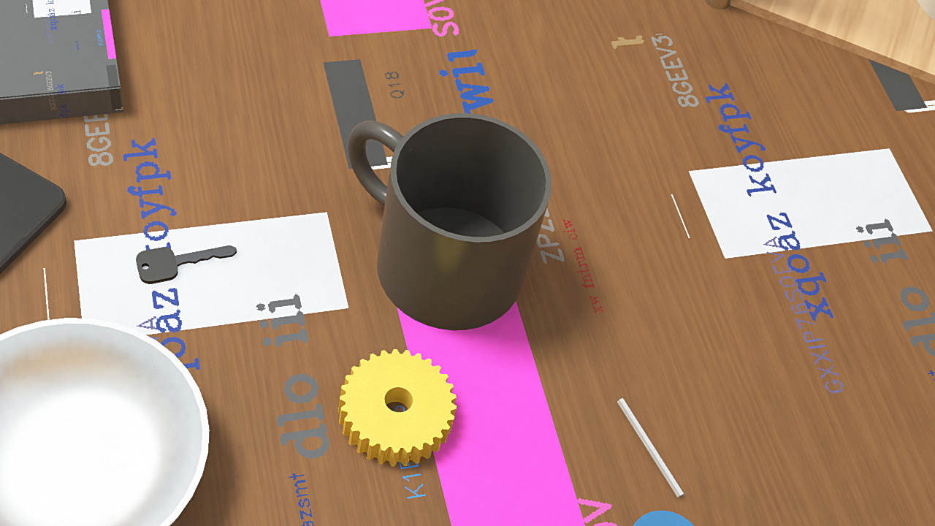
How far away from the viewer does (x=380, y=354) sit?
26.74 inches

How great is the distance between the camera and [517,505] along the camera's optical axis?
2.163ft

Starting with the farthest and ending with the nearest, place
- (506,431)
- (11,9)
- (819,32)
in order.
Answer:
(819,32)
(11,9)
(506,431)

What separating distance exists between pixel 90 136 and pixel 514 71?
0.858 ft

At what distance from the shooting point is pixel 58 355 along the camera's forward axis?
2.137 feet

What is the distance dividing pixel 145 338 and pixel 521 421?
0.197 m

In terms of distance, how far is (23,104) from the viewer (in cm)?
73.9

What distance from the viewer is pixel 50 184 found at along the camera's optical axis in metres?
0.720

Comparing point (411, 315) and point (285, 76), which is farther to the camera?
point (285, 76)

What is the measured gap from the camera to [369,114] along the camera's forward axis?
0.790 metres

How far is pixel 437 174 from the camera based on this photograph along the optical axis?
0.725m

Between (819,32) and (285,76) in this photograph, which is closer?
(285,76)

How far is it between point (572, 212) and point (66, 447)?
0.311 metres

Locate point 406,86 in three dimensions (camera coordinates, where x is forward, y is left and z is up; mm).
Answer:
(807, 38, 108)

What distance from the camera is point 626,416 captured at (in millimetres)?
695

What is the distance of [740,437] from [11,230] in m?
0.404

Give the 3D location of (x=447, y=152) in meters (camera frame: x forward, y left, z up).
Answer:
(0.711, 0.011, 0.060)
